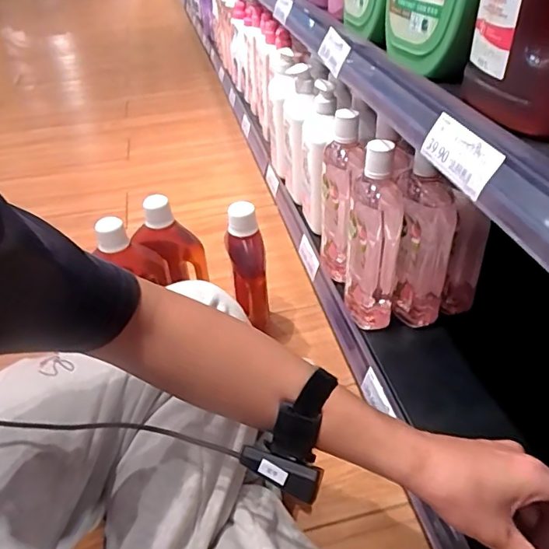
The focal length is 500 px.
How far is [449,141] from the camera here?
1.464ft

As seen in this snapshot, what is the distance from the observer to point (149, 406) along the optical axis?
1.747 ft

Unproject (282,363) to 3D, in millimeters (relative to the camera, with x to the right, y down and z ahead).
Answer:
(7, 74, 414)

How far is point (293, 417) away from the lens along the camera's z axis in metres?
0.403

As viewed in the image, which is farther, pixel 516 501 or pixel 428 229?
pixel 428 229

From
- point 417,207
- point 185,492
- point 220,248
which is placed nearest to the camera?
point 185,492

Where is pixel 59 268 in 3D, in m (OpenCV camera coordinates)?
(-0.147, -0.004, 0.343)

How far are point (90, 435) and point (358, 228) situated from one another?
40.1 centimetres

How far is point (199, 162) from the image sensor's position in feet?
4.946

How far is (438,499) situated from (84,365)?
14.99 inches

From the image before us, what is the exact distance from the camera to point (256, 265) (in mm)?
784

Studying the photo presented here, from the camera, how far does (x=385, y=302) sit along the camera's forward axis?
2.424 feet

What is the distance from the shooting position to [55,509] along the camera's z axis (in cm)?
46.8

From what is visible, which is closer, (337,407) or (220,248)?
(337,407)

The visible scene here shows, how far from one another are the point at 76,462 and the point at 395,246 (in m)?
0.465

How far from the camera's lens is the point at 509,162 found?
1.242 feet

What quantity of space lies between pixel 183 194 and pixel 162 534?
1009 millimetres

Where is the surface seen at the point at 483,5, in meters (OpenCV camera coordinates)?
(0.175, -0.225, 0.419)

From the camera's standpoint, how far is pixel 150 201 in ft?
2.590

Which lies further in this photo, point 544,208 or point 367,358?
point 367,358

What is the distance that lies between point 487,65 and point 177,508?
49.6 cm

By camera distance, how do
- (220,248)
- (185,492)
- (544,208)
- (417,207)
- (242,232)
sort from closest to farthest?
(544,208) < (185,492) < (417,207) < (242,232) < (220,248)

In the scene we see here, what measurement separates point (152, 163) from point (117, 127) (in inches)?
14.04
